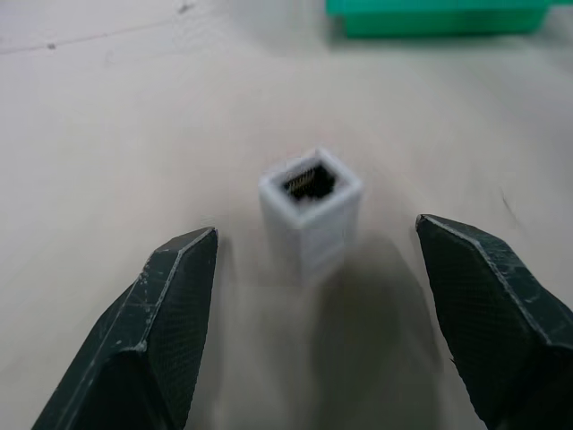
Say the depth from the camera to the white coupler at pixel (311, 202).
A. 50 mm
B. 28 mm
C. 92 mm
C
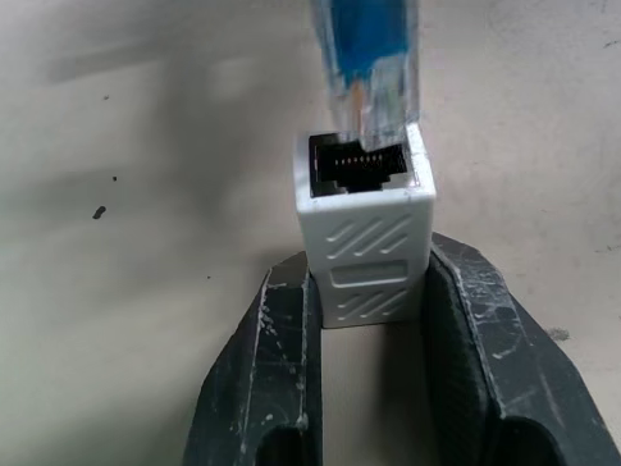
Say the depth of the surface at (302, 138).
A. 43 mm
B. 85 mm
B
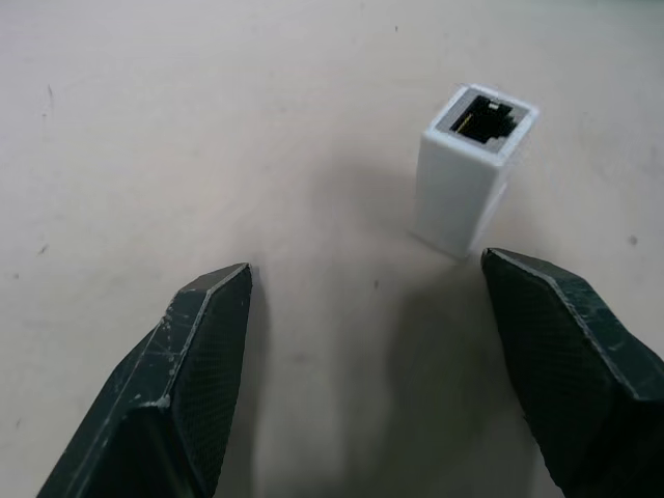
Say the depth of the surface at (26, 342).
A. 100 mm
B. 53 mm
A
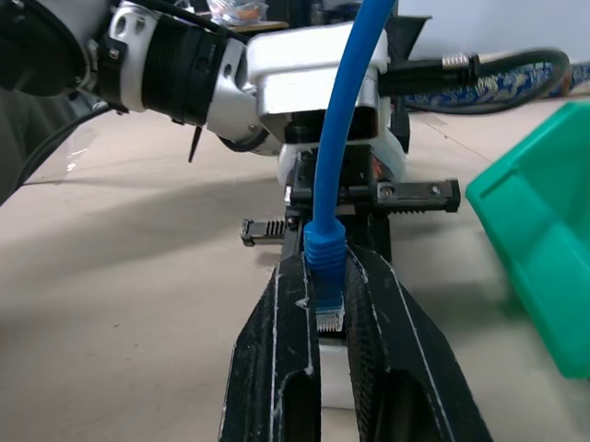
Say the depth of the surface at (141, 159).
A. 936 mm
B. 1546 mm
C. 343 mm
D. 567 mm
C
